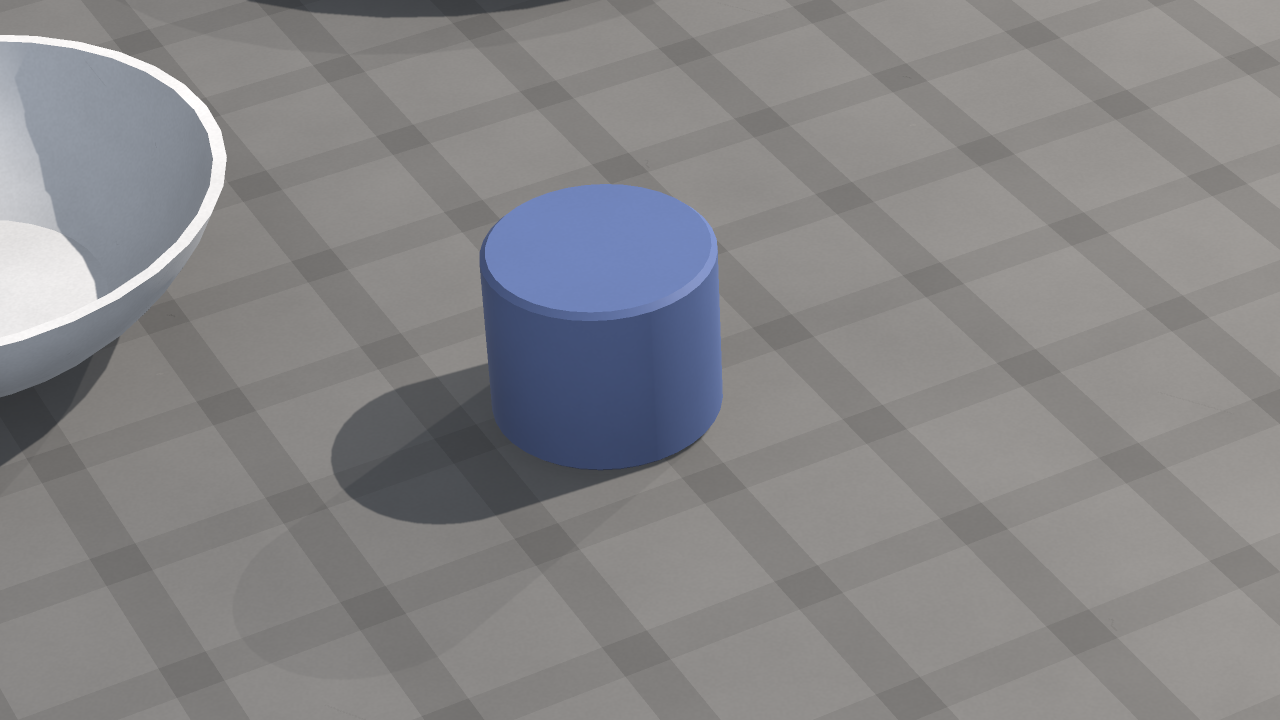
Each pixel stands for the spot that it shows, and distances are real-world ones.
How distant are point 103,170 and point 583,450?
0.149 meters

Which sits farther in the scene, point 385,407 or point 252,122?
point 252,122

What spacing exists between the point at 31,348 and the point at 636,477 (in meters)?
0.126

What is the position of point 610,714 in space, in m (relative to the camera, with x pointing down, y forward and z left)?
(0.067, 0.621, 0.006)

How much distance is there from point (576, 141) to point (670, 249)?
11.5cm

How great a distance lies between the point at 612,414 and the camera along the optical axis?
0.671 meters

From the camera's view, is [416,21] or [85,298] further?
[416,21]

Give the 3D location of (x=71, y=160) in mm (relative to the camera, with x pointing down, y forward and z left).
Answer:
(-46, 759, 131)

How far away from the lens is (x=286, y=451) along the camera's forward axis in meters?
0.690

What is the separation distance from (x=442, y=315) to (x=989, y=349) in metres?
0.121

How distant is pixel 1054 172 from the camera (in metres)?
0.764

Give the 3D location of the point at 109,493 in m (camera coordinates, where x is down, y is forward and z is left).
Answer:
(0.028, 0.682, 0.110)

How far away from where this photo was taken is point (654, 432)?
67.6cm

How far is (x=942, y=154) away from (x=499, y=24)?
12.6 centimetres

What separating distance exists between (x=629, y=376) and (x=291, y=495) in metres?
0.075

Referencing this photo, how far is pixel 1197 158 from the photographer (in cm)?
76.6

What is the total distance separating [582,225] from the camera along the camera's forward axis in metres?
0.682

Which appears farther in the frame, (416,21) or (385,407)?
(416,21)

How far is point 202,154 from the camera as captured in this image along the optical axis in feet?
2.383

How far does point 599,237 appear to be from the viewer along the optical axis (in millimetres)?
678

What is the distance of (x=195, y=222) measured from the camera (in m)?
0.697
